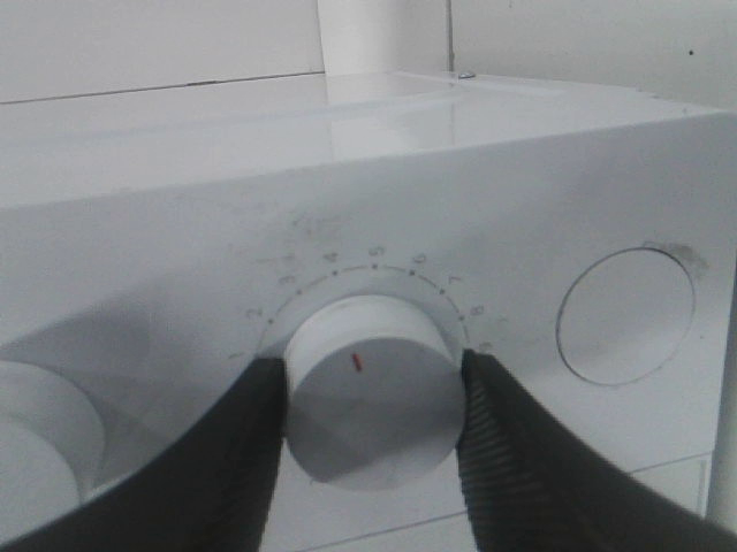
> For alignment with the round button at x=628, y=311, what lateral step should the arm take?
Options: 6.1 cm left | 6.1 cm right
6.1 cm right
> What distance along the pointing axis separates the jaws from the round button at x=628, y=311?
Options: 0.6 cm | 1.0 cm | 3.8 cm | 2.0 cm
2.0 cm
